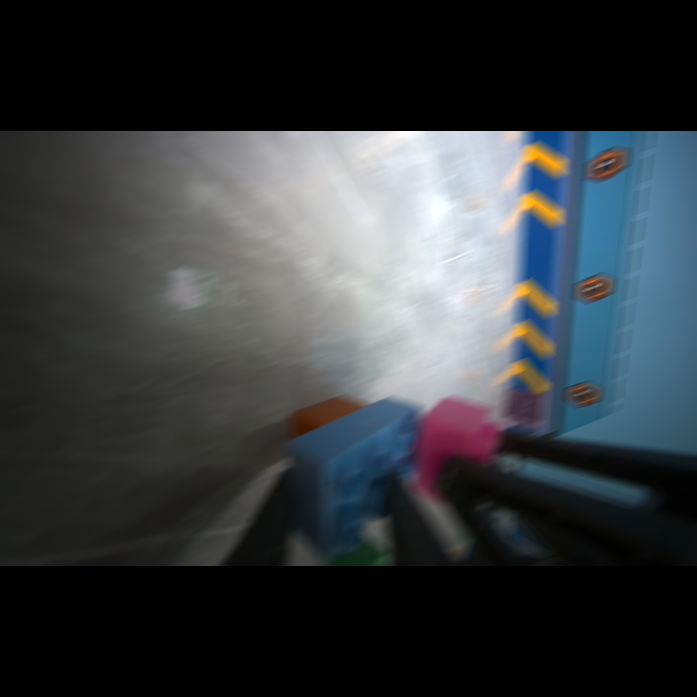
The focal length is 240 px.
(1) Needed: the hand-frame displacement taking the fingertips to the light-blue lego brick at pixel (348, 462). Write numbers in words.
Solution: zero centimetres right, two centimetres up, one centimetre back
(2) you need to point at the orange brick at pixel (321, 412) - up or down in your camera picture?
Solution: up
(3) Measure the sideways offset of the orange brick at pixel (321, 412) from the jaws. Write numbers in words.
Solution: one centimetre left
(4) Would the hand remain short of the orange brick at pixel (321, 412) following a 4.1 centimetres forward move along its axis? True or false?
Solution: false
